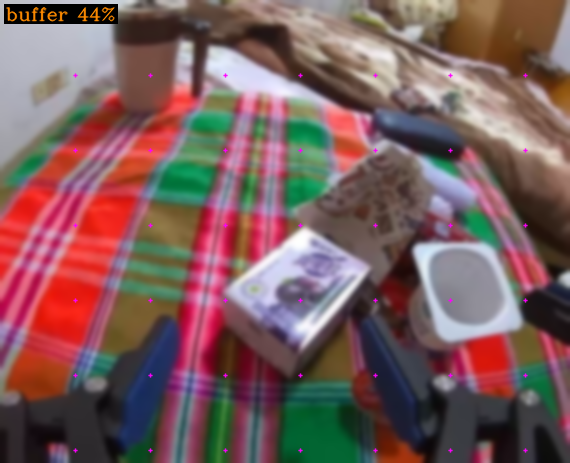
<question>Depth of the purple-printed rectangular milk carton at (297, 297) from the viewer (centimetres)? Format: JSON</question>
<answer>{"estimate_cm": 15.5}</answer>
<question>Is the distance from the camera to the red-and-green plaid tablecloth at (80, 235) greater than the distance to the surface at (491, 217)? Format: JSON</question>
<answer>{"estimate": false}</answer>
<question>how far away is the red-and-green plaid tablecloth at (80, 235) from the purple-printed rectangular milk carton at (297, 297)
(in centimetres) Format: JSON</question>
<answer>{"estimate_cm": 16.1}</answer>
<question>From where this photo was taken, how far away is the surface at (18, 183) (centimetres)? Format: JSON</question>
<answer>{"estimate_cm": 21.8}</answer>
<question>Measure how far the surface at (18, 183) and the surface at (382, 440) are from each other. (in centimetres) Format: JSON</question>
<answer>{"estimate_cm": 35.2}</answer>
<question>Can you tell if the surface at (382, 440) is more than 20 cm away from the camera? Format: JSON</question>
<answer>{"estimate": false}</answer>
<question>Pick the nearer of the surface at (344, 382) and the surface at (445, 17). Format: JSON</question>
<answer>{"estimate": "surface at (344, 382)"}</answer>
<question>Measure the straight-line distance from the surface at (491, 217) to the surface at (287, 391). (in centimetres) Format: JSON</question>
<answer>{"estimate_cm": 29.9}</answer>
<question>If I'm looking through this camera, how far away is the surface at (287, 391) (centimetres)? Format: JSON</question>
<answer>{"estimate_cm": 15.5}</answer>
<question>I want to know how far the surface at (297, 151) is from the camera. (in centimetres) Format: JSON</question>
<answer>{"estimate_cm": 32.0}</answer>
